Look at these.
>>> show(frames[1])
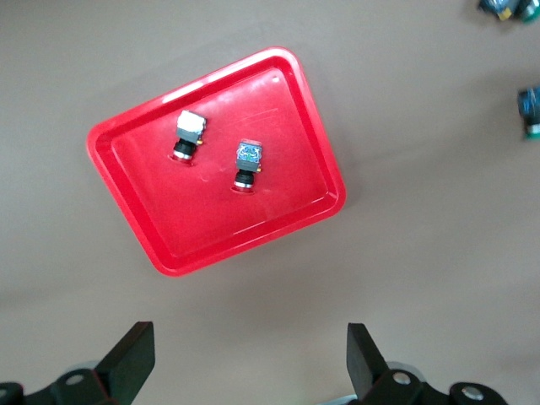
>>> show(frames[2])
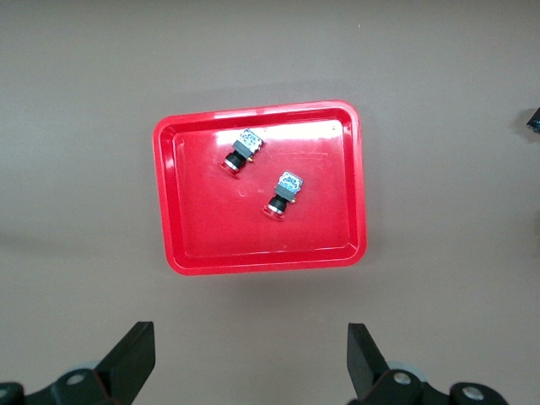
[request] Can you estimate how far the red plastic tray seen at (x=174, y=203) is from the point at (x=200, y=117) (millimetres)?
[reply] about 152mm
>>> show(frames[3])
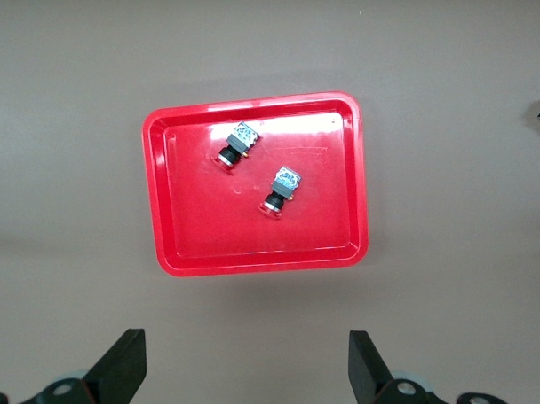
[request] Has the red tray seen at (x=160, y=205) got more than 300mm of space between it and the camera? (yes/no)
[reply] yes
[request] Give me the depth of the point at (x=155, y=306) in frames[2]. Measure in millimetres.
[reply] about 590mm
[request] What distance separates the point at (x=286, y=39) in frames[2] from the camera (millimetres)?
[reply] about 525mm
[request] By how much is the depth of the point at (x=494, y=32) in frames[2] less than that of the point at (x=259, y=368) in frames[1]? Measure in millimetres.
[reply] 129mm
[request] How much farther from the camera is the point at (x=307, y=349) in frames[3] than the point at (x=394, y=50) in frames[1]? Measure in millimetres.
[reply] 97mm
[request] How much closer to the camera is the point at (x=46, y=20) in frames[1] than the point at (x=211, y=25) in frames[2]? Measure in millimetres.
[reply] 81mm
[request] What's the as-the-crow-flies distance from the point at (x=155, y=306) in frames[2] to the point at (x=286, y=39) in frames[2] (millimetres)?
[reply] about 512mm
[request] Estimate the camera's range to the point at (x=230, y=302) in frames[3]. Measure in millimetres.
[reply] about 576mm
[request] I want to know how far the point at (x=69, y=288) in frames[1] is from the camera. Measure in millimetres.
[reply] about 568mm
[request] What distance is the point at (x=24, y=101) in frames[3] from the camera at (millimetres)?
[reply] about 564mm
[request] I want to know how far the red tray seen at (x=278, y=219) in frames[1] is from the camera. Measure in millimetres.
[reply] about 542mm
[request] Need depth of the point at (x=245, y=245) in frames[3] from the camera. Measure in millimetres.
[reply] about 564mm
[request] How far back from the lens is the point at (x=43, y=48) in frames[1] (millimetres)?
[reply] about 458mm
